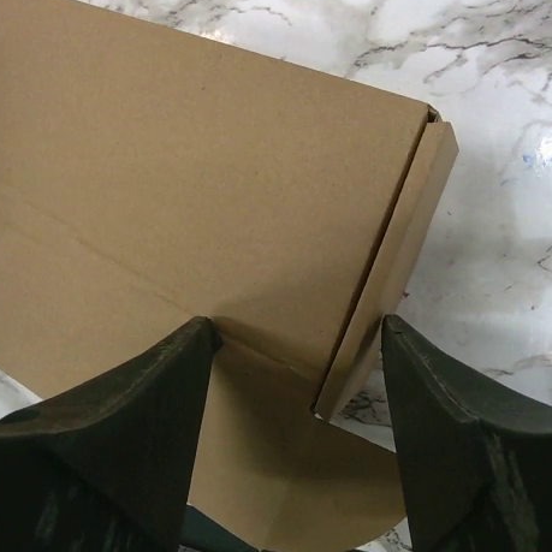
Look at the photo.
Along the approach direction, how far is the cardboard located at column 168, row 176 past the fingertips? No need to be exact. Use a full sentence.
To be level with the cardboard located at column 168, row 176, the gripper must still advance 4 centimeters.
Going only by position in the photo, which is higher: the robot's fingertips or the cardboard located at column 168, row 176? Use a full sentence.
The cardboard located at column 168, row 176 is higher in the photo.
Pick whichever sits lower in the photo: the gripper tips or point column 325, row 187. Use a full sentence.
In the photo, the gripper tips appear lower than point column 325, row 187.
